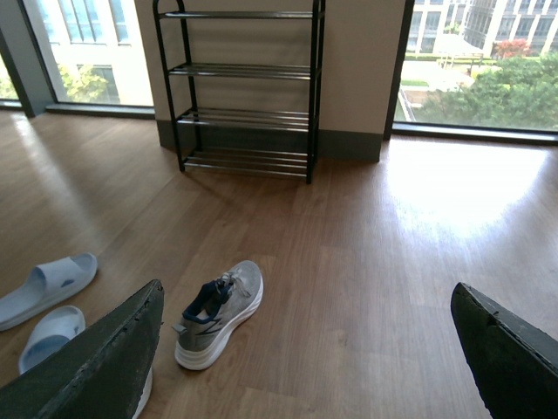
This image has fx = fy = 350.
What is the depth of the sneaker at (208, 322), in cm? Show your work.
Actual span ≈ 24.6 cm
Endpoints: (178, 361), (255, 265)
Apparent span = sqrt((255 - 178)^2 + (361 - 265)^2) = 123 px
Depth = focal length * actual span / apparent span = 350 * 24.6 / 123 = 70.0 cm
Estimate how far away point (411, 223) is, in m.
1.02
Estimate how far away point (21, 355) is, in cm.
65.7
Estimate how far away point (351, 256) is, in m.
0.89
